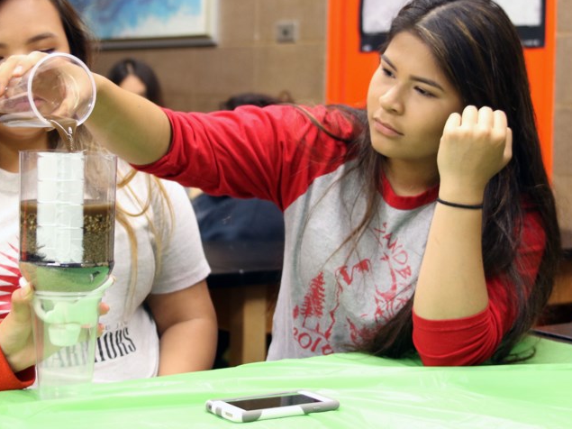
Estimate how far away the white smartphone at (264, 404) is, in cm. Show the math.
Opposite edges: (211, 413), (336, 400)
True size across the view ≈ 13.3 cm
Size in pixels = √((336 − 211)² + (413 − 400)²) = 126 px
Focal length ≈ 970 px
Depth = focal length × true size / size in pixels = 970 × 13.3 / 126 = 102.4 cm
